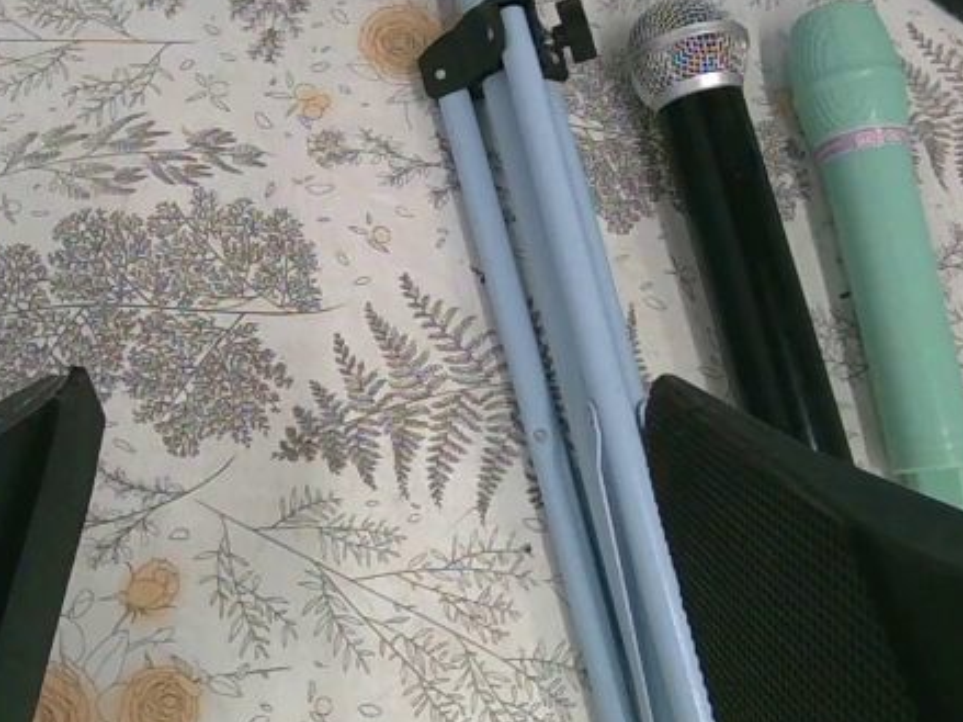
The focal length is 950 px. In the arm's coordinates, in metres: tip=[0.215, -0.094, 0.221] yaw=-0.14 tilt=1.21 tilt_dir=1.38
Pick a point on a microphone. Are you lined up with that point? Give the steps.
Microphone: pixel (687, 42)
Where the gripper would land if lowered vertically: (303, 507)
Offset right in the image ≈ 0.150 m
Offset up in the image ≈ 0.182 m
Image right, in the arm's axes = (cos(yaw), sin(yaw)) = (cos(-0.14), sin(-0.14)) = (0.990, -0.140)
Image up, in the arm's axes = (-sin(yaw), cos(yaw)) = (0.140, 0.990)
Move = offset right × image right + offset up × image up = 0.150 × (0.990, -0.140) + 0.182 × (0.140, 0.990) = (0.174, 0.159) m
New position = tip + move = (0.215, -0.094) + (0.174, 0.159) = (0.389, 0.065) m
Length of the move = √(0.174² + 0.159²) = 0.236 m
Lined up (within 0.02 m)? 0.236 ≥ 0.02, so no
